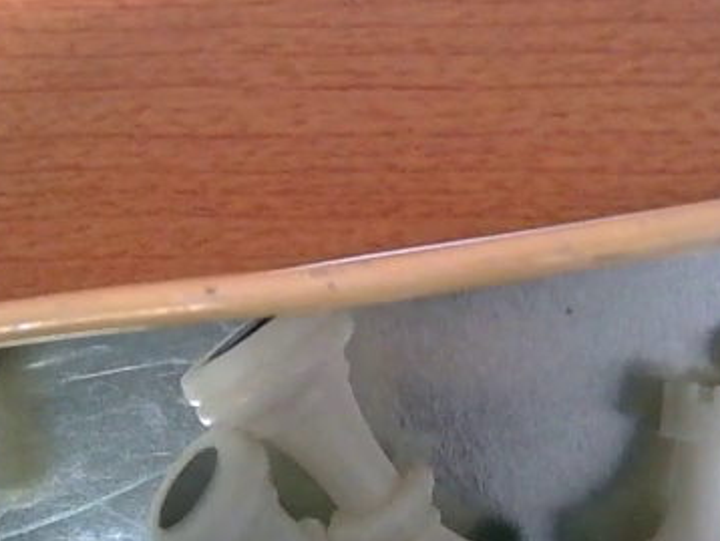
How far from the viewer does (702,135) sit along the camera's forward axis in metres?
0.097

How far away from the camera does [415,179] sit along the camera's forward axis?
9.9 centimetres

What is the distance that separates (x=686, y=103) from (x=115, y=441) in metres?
0.082

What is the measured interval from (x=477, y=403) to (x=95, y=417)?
1.89 inches

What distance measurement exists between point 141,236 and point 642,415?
0.066 meters

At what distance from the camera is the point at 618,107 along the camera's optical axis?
0.098 m

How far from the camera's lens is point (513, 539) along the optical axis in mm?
95

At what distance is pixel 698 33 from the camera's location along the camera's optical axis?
0.097 metres

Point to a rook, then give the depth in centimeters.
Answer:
(702, 509), 8.4 centimeters

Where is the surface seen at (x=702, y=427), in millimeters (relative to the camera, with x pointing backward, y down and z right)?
(-85, 17, 38)

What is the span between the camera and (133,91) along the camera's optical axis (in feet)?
0.332

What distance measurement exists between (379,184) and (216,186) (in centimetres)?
2.1

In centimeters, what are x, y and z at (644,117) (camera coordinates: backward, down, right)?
(-9.8, -1.9, 3.5)

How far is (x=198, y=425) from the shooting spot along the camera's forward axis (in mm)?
98

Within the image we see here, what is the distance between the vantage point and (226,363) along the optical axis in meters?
0.083
